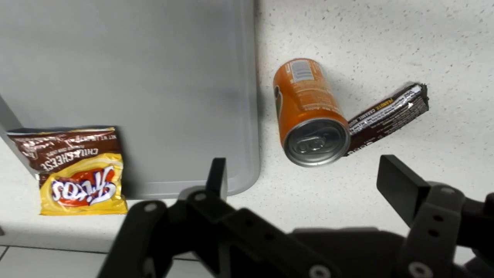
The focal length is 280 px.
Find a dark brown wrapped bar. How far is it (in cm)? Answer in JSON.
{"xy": [389, 116], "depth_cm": 30.8}
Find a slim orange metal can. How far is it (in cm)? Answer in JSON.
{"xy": [305, 92], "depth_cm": 23.6}
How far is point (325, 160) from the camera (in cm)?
23.8
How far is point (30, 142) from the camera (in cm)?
32.6
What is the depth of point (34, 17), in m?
0.259
